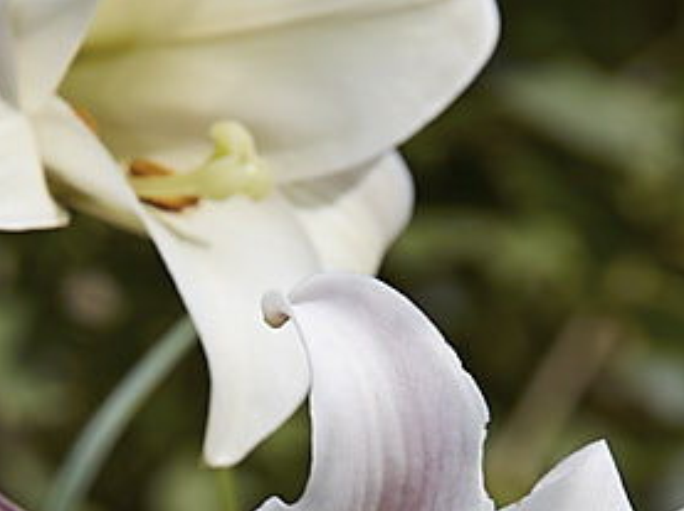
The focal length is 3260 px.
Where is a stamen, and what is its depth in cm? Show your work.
Position in the image: (208, 174)
Opposite edges: (134, 188), (262, 161)
Apparent span = √((262 − 134)² + (188 − 161)²) = 131 px
Physical span ≈ 2.1 cm
Depth = focal length × physical span ÷ apparent span = 3260 × 2.1 ÷ 131 = 52.3 cm
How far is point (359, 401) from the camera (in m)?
0.415
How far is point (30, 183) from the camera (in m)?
0.482
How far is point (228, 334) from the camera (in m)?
0.500
